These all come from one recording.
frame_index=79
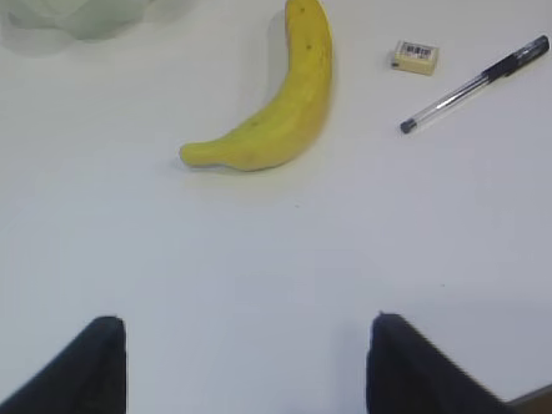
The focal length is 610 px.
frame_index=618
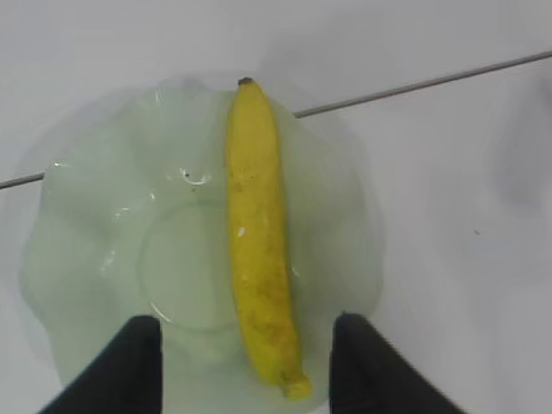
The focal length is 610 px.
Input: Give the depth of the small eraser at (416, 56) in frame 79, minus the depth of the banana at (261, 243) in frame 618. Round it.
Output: 3 inches
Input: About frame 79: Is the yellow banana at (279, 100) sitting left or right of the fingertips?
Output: right
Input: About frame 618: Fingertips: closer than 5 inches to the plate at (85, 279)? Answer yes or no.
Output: no
